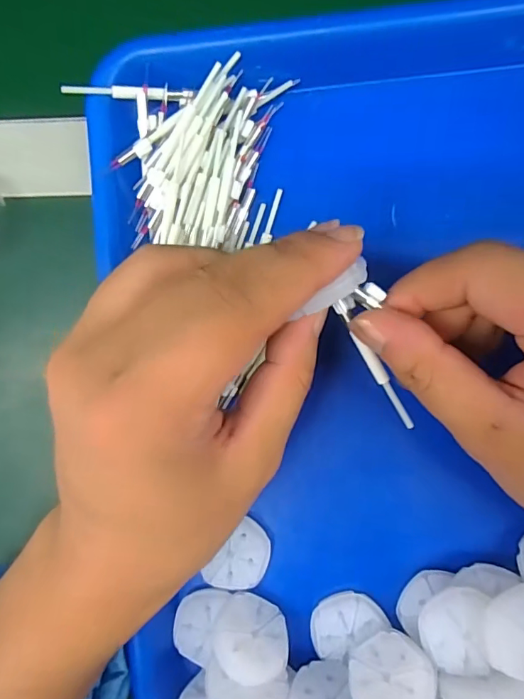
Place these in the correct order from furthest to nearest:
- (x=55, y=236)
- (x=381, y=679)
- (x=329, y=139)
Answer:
(x=55, y=236) > (x=329, y=139) > (x=381, y=679)

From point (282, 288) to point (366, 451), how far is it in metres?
0.14

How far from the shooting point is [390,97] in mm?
240

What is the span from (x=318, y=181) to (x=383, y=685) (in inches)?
9.35

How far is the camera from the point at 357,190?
0.811 feet

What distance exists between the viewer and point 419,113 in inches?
9.47

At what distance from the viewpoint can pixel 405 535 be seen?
0.24 meters

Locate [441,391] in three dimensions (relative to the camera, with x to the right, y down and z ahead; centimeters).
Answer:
(6.1, 1.4, 16.3)

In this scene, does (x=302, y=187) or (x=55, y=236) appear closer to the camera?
(x=302, y=187)

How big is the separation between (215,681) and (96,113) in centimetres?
26.3

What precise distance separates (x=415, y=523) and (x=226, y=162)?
0.20m

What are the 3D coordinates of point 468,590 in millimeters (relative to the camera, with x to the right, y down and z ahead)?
(92, 107, 212)

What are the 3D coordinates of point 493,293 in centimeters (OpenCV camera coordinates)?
(7.1, -1.7, 14.8)

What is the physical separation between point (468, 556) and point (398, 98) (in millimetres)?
228

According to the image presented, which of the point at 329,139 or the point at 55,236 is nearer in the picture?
the point at 329,139

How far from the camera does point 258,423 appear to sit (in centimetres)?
16.3

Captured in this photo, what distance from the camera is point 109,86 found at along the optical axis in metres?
0.22

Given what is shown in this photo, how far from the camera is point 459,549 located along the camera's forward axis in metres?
0.23

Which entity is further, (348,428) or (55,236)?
(55,236)

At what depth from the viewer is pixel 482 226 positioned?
9.40 inches

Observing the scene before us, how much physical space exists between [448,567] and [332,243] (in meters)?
0.18

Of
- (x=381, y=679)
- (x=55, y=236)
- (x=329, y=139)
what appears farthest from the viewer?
(x=55, y=236)

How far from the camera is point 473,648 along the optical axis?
21.3cm
